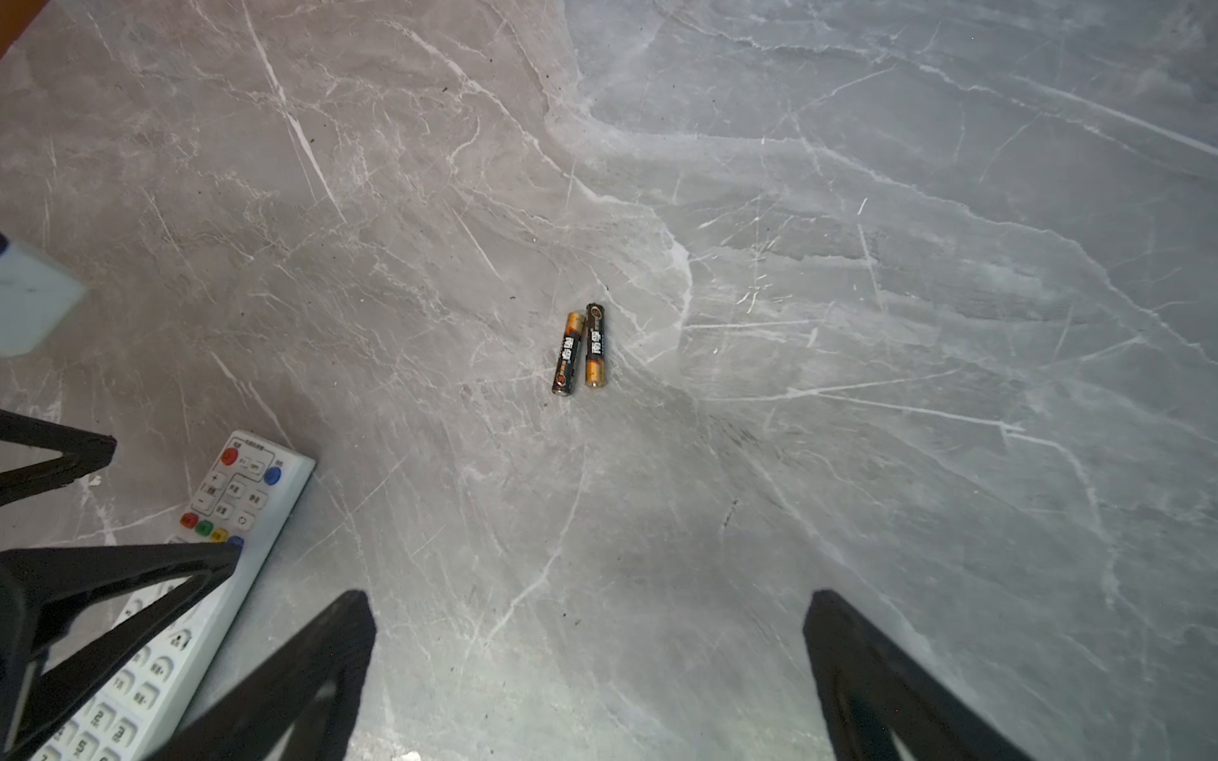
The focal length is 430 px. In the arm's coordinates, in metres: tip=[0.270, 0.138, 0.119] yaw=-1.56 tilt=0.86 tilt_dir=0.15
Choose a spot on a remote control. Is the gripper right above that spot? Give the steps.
Remote control: pixel (238, 508)
Where the gripper would land: (630, 579)
Offset right in the image ≈ -0.196 m
Offset up in the image ≈ 0.032 m
Image right, in the arm's axes = (cos(yaw), sin(yaw)) = (cos(-1.56), sin(-1.56)) = (0.011, -1.000)
Image up, in the arm's axes = (-sin(yaw), cos(yaw)) = (1.000, 0.011)
Move = offset right × image right + offset up × image up = -0.196 × (0.011, -1.000) + 0.032 × (1.000, 0.011) = (0.030, 0.196) m
New position = tip + move = (0.270, 0.138) + (0.030, 0.196) = (0.300, 0.334) m
Distance to move = √(0.030² + 0.196²) = 0.198 m
Lined up (within 0.02 m)? 0.198 ≥ 0.02, so no
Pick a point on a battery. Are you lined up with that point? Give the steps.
Battery: pixel (568, 355)
Where the gripper would land: (630, 579)
Offset right in the image ≈ -0.028 m
Offset up in the image ≈ 0.102 m
Image right, in the arm's axes = (cos(yaw), sin(yaw)) = (cos(-1.56), sin(-1.56)) = (0.011, -1.000)
Image up, in the arm's axes = (-sin(yaw), cos(yaw)) = (1.000, 0.011)
Move = offset right × image right + offset up × image up = -0.028 × (0.011, -1.000) + 0.102 × (1.000, 0.011) = (0.102, 0.029) m
New position = tip + move = (0.270, 0.138) + (0.102, 0.029) = (0.372, 0.167) m
Distance to move = √(0.102² + 0.029²) = 0.106 m
Lined up (within 0.02 m)? 0.106 ≥ 0.02, so no
